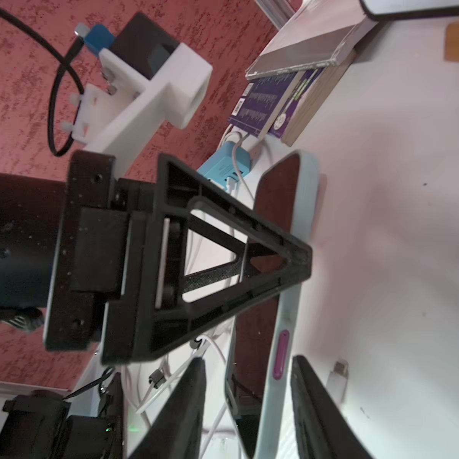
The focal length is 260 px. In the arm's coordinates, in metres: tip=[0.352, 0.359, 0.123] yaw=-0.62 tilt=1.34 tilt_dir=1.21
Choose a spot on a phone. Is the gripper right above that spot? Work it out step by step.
Phone: at (258, 362)
Spot straight below the gripper: (386, 415)
Offset right in the picture ~ -0.026 m
Offset up in the picture ~ 0.016 m
Picture right, in the arm's axes = (cos(yaw), sin(yaw)) = (cos(-0.62), sin(-0.62)) = (0.814, -0.581)
Picture up, in the arm's axes = (-sin(yaw), cos(yaw)) = (0.581, 0.814)
Move = offset right * picture right + offset up * picture up = -0.026 * (0.814, -0.581) + 0.016 * (0.581, 0.814) = (-0.012, 0.028) m
Target = tip + move = (0.352, 0.359) + (-0.012, 0.028) = (0.340, 0.387) m
Length of the move = sqrt((-0.012)**2 + 0.028**2) = 0.030 m
Lined up (within 0.02 m)? 0.030 >= 0.02, so no
